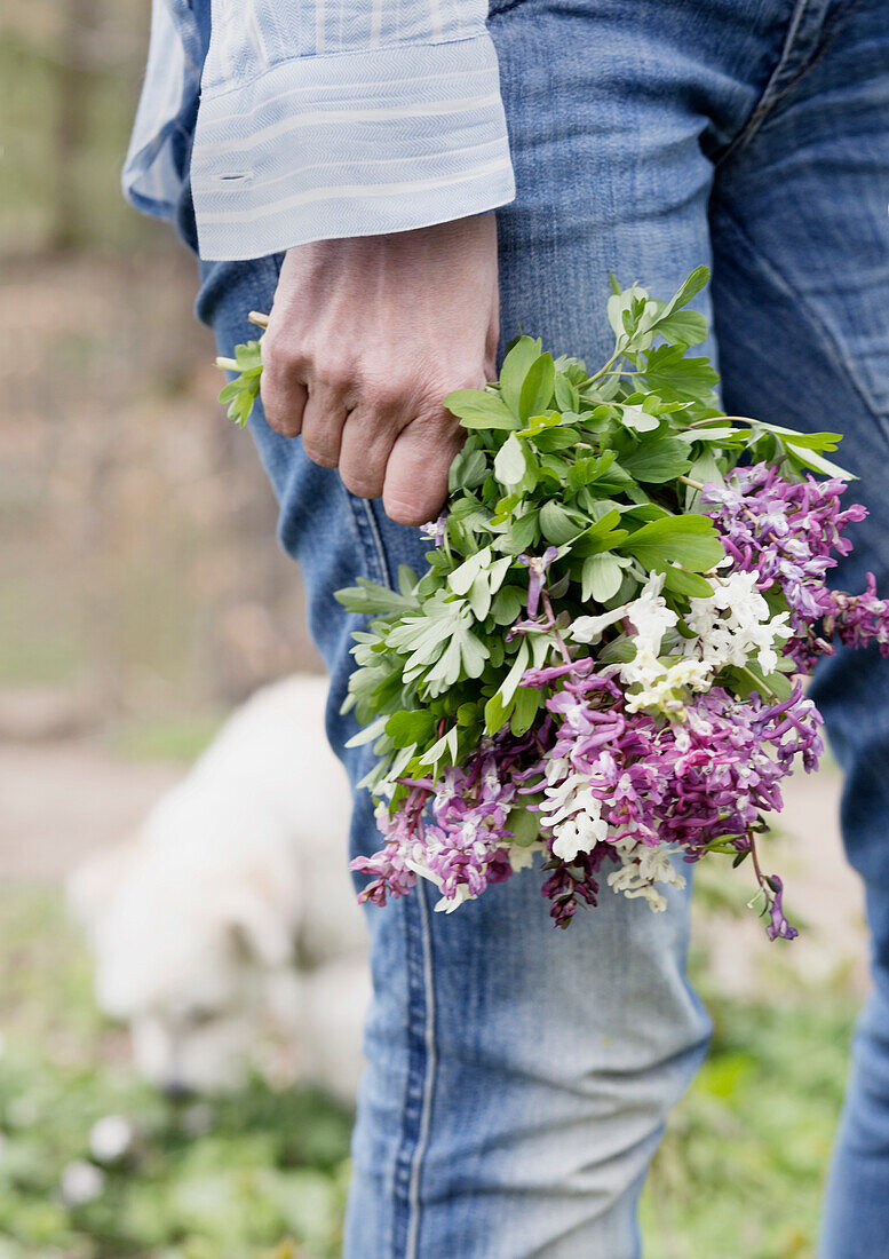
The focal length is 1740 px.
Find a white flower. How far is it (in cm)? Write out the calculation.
Location: (736, 625)
Opposite edges: (696, 599), (777, 655)
Apparent span = sqrt((777 - 696)^2 + (655 - 599)^2) = 98 px
Real span: about 3.9 cm
Depth = focal length * real span / apparent span = 1740 * 3.9 / 98 = 69.2 cm
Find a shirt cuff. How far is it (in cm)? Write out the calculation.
Location: (350, 149)
Opposite edges: (191, 187), (501, 111)
Apparent span = sqrt((501 - 191)^2 + (187 - 111)^2) = 319 px
Real span: about 13.1 cm
Depth = focal length * real span / apparent span = 1740 * 13.1 / 319 = 71.5 cm
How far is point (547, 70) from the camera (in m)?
0.76
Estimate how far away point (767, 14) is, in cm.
79.7
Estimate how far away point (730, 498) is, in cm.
70.8
